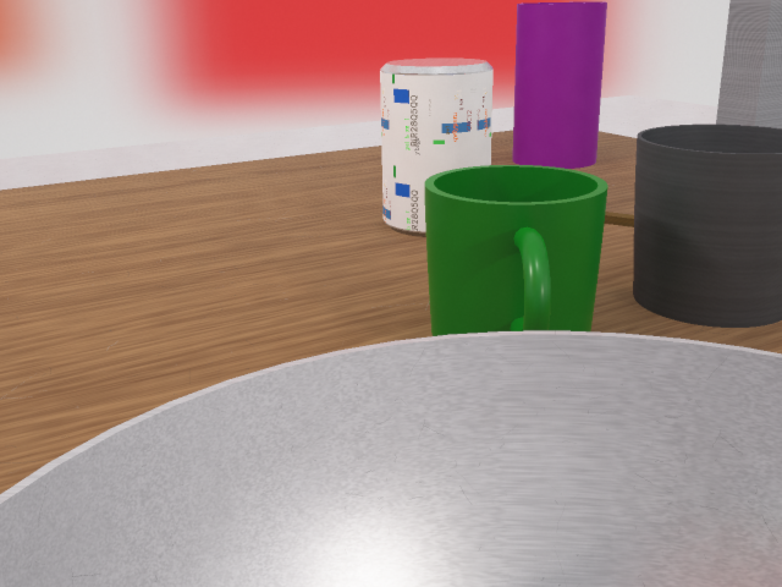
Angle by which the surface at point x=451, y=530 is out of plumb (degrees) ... 29
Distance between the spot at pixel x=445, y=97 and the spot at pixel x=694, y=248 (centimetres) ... 20
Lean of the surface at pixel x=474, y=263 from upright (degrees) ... 2
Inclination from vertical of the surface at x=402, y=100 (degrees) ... 0
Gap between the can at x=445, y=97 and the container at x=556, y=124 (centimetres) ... 17
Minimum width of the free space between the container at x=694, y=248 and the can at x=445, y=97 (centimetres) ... 13
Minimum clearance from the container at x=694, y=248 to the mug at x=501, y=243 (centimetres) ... 3
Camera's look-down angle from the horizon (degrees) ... 20
